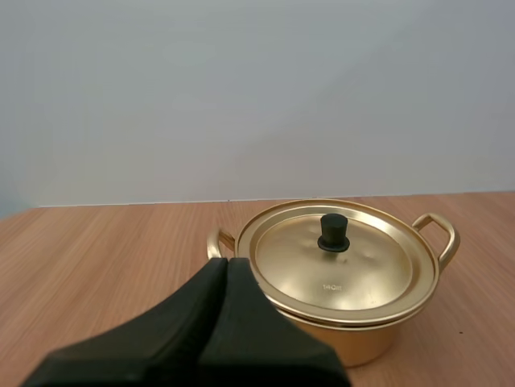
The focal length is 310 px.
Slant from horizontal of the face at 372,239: 12°
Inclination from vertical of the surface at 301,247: 80°
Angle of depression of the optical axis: 27°
